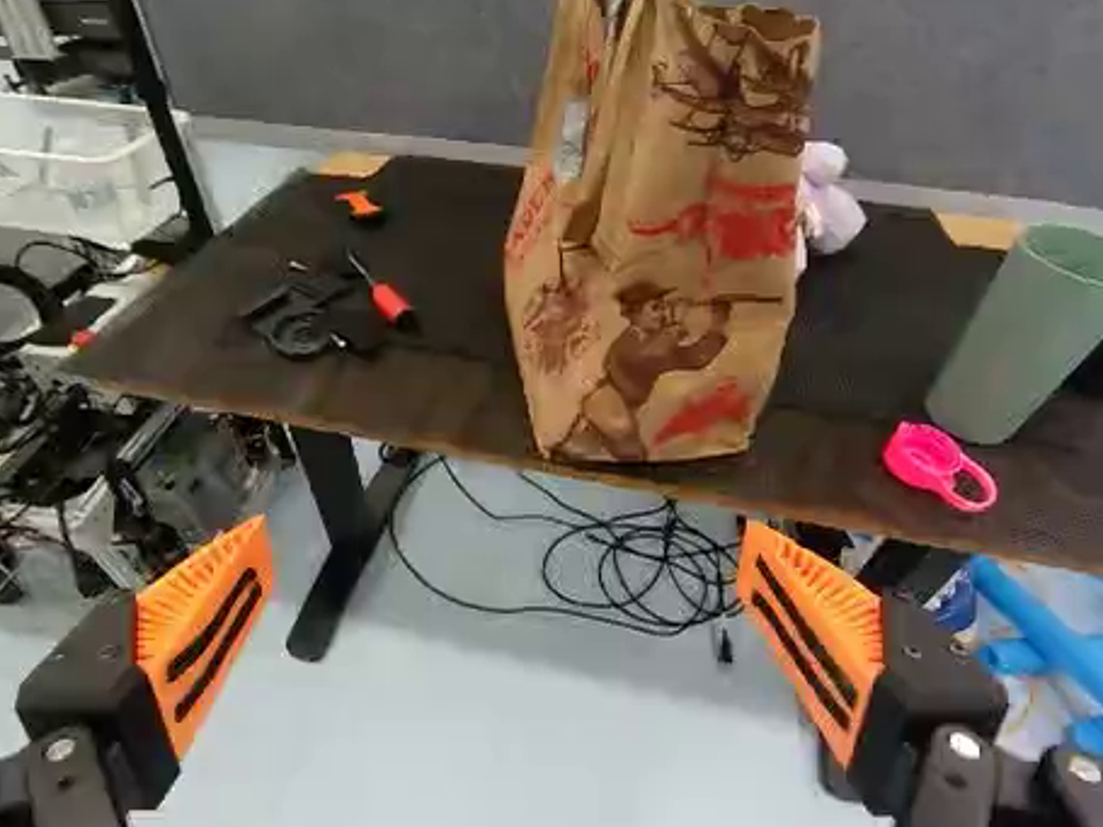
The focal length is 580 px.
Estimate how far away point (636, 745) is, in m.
0.917
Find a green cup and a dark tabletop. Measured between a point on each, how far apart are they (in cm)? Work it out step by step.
Green cup: pixel (1041, 331), depth ≈ 42.2 cm
Dark tabletop: pixel (464, 236), depth ≈ 76.8 cm
Gap across the image ≈ 48.6 cm
Depth gap = 76.8 − 42.2 = 34.6 cm
Total distance = √(gap across the image² + depth gap²) = √(48.6² + 34.6²) = 59.7 cm
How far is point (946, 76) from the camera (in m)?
0.765
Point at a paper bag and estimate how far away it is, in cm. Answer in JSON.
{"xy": [667, 275], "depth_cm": 35.7}
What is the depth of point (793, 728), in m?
0.939
